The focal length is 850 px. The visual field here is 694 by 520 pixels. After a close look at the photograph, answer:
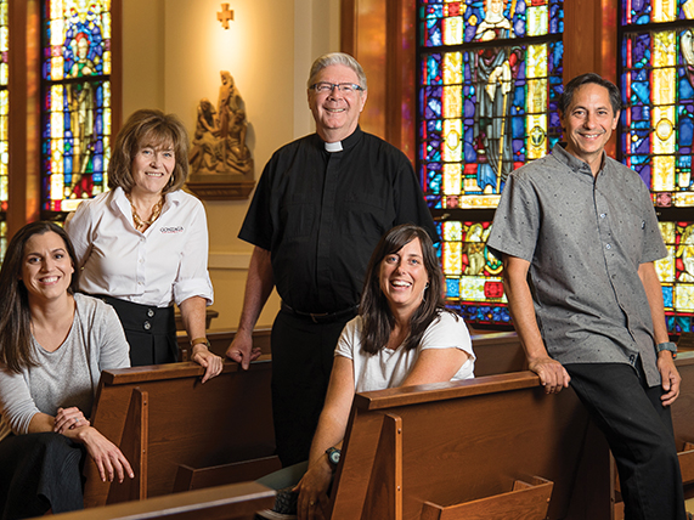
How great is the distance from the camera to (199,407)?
8.34ft

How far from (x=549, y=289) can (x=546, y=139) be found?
10.4ft

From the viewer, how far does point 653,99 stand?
5.06 meters

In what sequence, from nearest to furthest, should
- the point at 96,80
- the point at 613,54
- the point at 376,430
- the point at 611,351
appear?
1. the point at 376,430
2. the point at 611,351
3. the point at 613,54
4. the point at 96,80

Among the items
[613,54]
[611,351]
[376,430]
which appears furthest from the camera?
[613,54]

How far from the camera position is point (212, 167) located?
584 cm

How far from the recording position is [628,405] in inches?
89.3

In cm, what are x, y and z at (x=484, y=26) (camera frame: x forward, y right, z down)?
(561, 91, -154)

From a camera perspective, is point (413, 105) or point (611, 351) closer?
point (611, 351)

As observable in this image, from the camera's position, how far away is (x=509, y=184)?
8.13 feet

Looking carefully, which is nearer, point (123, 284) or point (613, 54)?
point (123, 284)

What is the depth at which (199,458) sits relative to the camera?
8.38 feet

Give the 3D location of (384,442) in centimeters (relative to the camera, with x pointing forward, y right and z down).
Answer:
(189, 8, 41)

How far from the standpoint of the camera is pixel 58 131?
739 cm

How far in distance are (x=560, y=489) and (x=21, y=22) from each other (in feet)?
21.6

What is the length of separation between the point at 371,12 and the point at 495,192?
144 centimetres

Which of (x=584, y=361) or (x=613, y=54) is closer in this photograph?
(x=584, y=361)

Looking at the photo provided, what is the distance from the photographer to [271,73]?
5650mm

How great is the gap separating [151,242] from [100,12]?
16.9 feet

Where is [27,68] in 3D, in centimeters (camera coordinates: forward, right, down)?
(733, -279, -167)

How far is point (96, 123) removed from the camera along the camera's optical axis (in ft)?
23.6

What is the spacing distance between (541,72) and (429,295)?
3.52m

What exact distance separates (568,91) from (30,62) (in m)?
6.09
